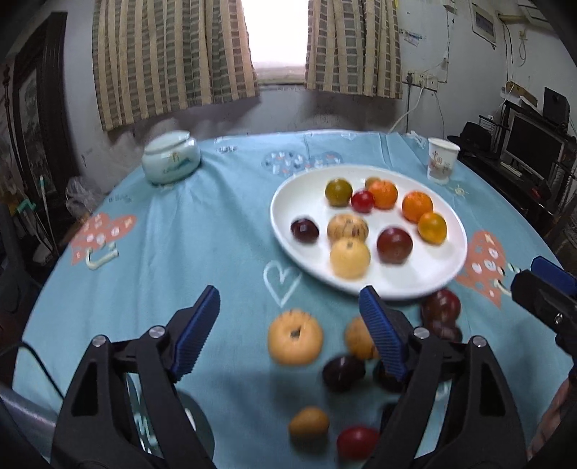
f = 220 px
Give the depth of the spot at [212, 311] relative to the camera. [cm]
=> From the lens, the spot at [212, 311] is about 10.1 centimetres away.
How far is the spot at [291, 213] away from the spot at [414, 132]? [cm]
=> From the spot at [291, 213] to the spot at [414, 132] it is 59.4 centimetres.
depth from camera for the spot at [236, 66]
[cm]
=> Looking through the camera, the spot at [236, 66] is about 73.9 centimetres away.
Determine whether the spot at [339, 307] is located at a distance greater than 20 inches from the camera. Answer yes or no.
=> No.
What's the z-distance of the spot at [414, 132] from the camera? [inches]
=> Seen from the camera, the spot at [414, 132] lies at a depth of 23.5 inches.
